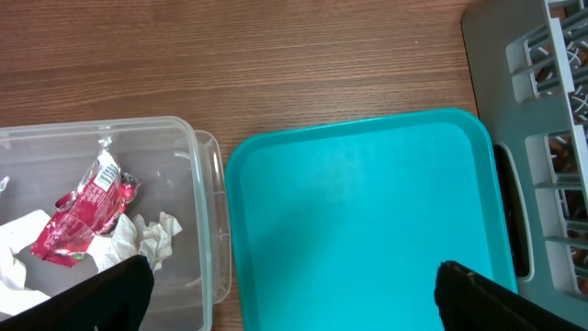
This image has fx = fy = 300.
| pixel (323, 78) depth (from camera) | 352mm |
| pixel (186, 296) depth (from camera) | 324mm |
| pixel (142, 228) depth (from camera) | 309mm |
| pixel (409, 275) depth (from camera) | 339mm |
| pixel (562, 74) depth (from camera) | 253mm |
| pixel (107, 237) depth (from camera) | 289mm |
